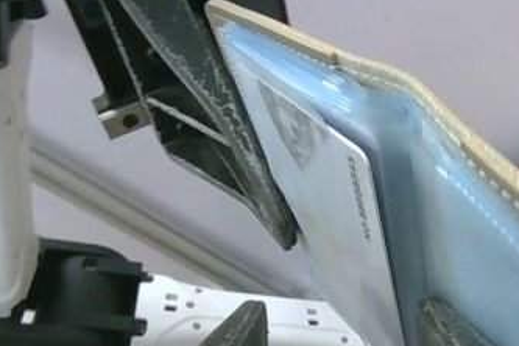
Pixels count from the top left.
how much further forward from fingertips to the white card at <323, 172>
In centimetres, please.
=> That'd be 2.2 cm.
